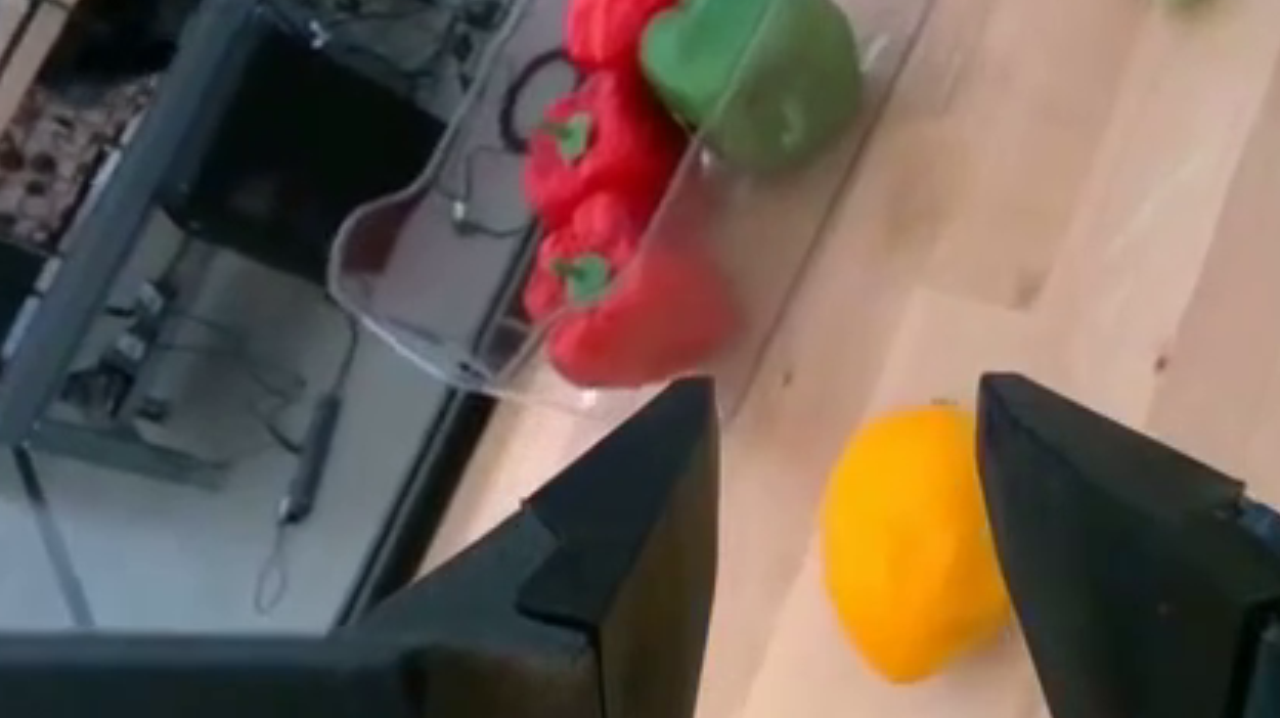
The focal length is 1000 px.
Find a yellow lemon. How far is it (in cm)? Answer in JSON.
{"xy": [913, 581], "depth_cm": 26.3}
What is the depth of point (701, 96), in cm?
37.1
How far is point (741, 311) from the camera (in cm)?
40.9
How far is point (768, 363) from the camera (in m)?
0.390
